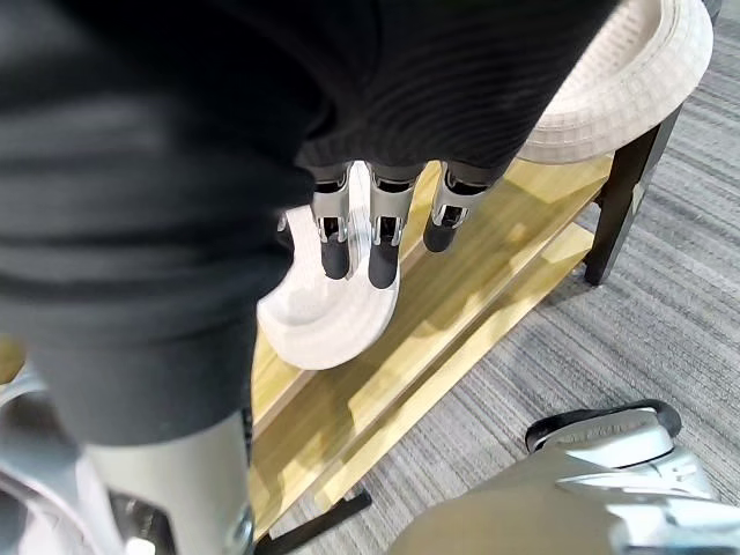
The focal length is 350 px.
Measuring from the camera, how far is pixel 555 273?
0.501m

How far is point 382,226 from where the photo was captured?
0.158m

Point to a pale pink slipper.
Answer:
[337, 317]

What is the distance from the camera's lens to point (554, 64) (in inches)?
2.46

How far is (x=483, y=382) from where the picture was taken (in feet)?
1.951

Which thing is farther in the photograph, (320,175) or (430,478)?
(430,478)

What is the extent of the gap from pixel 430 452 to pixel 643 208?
0.524 metres

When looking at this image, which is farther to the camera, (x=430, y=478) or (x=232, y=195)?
(x=430, y=478)

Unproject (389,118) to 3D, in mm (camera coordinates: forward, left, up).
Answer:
(68, -6, 34)

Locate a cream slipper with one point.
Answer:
[624,81]

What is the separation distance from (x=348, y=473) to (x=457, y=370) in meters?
0.238

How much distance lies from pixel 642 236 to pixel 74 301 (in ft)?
2.258

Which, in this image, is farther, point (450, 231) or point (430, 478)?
point (430, 478)

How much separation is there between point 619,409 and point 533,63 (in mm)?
594

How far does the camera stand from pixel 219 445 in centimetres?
5.7

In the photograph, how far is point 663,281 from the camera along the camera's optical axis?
515mm

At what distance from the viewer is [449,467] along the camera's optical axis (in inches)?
23.27

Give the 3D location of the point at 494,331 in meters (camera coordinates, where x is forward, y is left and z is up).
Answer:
(0.528, -0.203, -0.060)

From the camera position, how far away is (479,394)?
1.950ft
